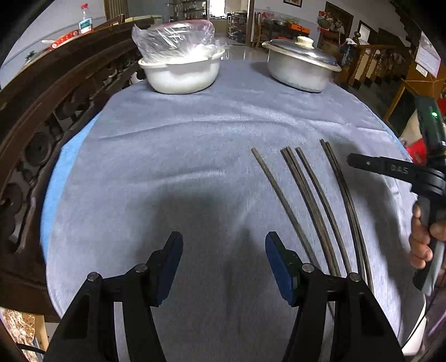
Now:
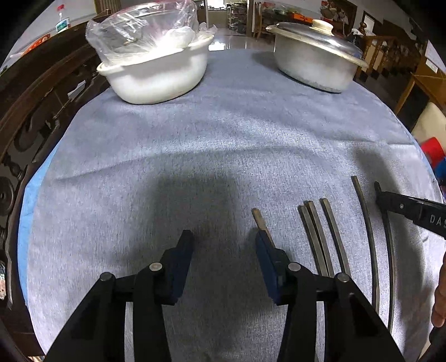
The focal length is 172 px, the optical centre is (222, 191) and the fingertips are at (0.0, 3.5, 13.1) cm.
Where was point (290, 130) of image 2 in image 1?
[275, 112]
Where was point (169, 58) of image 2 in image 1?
[198, 63]
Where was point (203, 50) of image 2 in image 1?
[218, 60]
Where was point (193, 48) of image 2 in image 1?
[213, 58]
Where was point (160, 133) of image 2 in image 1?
[190, 110]
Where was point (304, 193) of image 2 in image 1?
[284, 144]
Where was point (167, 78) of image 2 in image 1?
[193, 77]
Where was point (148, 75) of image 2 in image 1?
[181, 73]
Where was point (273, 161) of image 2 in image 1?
[264, 126]
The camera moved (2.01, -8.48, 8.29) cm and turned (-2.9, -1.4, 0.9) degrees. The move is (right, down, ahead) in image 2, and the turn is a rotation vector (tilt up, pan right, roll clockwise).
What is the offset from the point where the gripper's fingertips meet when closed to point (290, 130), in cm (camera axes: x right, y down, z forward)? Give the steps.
Same point in image 1: (275, 112)
Lens distortion: too large to triangulate
Depth by eye: about 18.1 cm
Right of the camera: about 7.9 cm
Down from the camera: about -7.1 cm
Offset = (right, down, depth) - fingertips = (7.9, -7.1, 18.1) - (0.0, 3.5, 13.1) = (7.9, -10.6, 5.0) cm
Between the fingers? no
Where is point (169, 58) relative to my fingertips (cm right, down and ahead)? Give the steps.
Same point in image 1: (198, 63)
Lens distortion: too large to triangulate
Depth by eye: about 14.5 cm
Right of the camera: about -6.1 cm
Down from the camera: about -15.2 cm
Offset = (right, down, depth) - fingertips = (-6.1, -15.2, 14.5) - (0.0, 3.5, 13.1) = (-6.1, -18.7, 1.4) cm
Between the fingers? no
